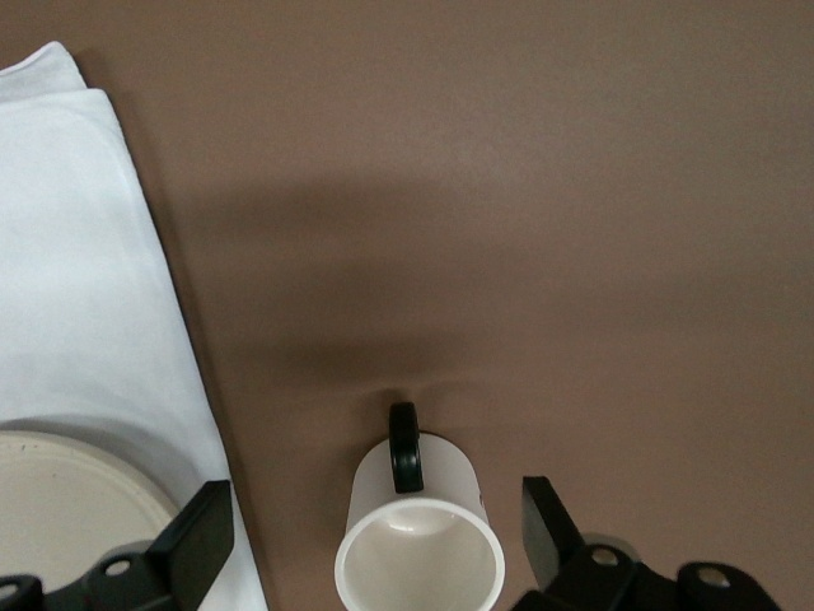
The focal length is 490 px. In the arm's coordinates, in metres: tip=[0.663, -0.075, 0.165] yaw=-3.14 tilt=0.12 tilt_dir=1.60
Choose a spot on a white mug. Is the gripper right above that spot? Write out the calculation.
White mug: at (420, 550)
Spot straight below the gripper: (390, 338)
Error right in the picture ≈ 0.019 m
Error up in the picture ≈ -0.155 m
Picture right, in the arm's axes = (cos(yaw), sin(yaw)) = (cos(-3.14), sin(-3.14)) = (-1.000, -0.002)
Picture up, in the arm's axes = (-sin(yaw), cos(yaw)) = (0.002, -1.000)
Move = error right * picture right + error up * picture up = 0.019 * (-1.000, -0.002) + (-0.155) * (0.002, -1.000) = (-0.019, 0.155) m
New position = tip + move = (0.663, -0.075) + (-0.019, 0.155) = (0.644, 0.080) m
Length of the move = sqrt((-0.019)^2 + 0.155^2) = 0.156 m
Lined up (within 0.02 m)? 0.156 >= 0.02, so no
